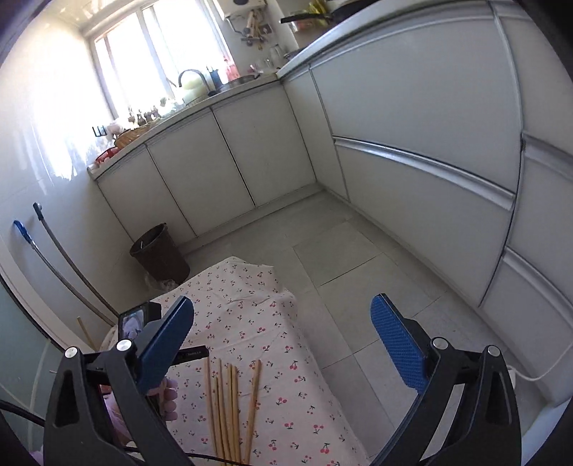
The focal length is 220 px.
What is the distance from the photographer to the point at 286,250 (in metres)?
1.02

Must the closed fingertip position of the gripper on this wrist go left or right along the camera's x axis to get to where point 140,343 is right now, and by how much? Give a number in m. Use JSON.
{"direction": "left", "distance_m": 0.057}

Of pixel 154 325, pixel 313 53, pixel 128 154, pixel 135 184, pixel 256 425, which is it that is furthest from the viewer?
pixel 135 184

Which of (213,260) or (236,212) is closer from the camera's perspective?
(213,260)

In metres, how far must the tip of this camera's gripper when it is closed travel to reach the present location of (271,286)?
0.43

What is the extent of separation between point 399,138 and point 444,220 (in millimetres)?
232

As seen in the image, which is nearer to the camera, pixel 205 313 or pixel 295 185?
pixel 205 313

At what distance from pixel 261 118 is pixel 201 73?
65.2 centimetres

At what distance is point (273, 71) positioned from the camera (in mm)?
1131

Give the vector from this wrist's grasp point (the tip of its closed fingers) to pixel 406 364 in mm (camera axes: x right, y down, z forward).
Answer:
(50, 16, -60)

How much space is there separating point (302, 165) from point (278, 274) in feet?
2.20

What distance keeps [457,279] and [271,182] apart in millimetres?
1046

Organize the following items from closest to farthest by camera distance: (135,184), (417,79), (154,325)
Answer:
(154,325) → (417,79) → (135,184)

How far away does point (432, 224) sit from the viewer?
48.5cm

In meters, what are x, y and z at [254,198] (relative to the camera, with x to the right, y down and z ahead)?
(-0.163, -0.221, 1.260)

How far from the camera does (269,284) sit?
21.88 inches

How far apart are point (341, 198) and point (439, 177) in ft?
2.40

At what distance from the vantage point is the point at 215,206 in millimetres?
1217

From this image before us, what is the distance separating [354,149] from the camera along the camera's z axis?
0.71 m

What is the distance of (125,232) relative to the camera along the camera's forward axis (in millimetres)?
1107

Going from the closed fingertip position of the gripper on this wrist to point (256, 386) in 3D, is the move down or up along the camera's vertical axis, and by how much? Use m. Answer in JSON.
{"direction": "down", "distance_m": 0.208}

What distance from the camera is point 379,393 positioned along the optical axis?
406 millimetres

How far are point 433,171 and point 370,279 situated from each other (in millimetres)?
433

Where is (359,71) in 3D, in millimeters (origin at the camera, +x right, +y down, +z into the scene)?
(204, -441, 442)

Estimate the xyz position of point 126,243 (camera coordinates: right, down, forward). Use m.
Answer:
(-0.929, 0.038, 1.073)

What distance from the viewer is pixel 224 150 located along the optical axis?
108.0 cm

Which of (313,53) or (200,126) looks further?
(200,126)
